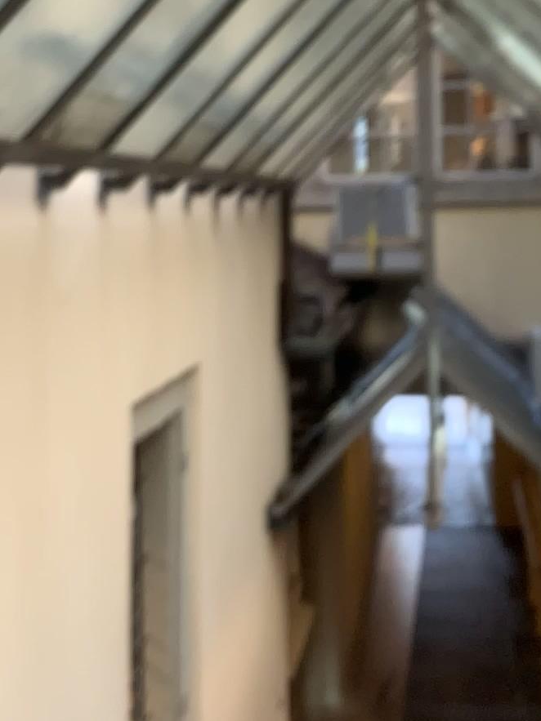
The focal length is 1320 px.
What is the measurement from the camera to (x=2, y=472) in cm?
317

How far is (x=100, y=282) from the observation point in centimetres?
400

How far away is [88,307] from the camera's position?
3887 millimetres

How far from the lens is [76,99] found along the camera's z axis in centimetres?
285

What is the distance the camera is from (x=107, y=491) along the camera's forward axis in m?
4.11
